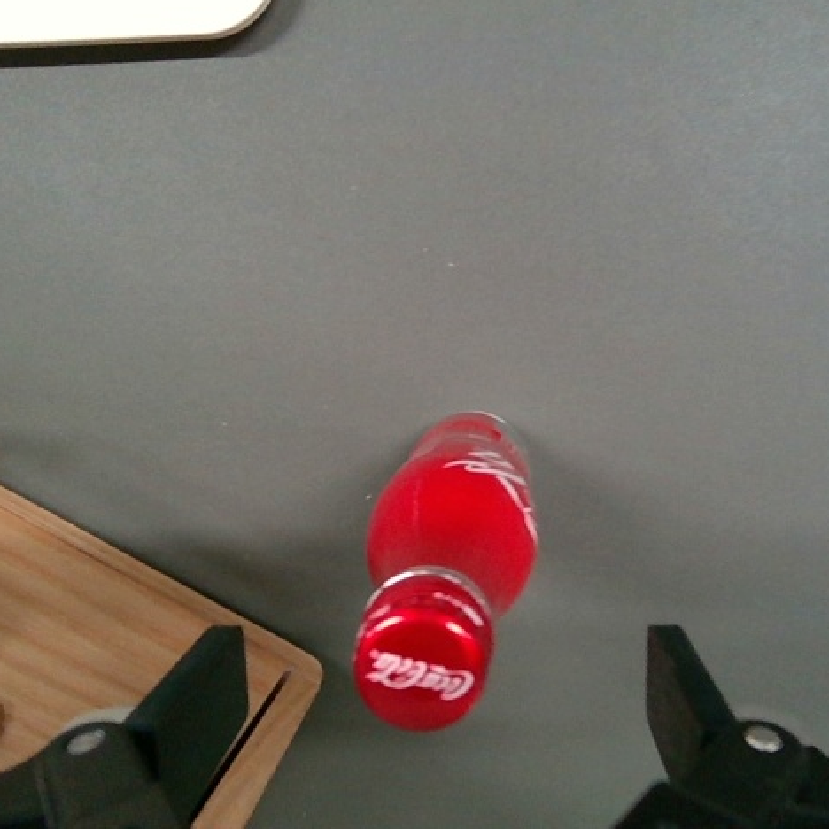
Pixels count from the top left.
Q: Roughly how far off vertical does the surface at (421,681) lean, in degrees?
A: about 86°
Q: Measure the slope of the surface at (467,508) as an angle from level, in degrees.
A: about 60°
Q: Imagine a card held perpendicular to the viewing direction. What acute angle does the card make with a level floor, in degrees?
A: about 11°
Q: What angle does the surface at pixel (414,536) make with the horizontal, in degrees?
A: about 66°
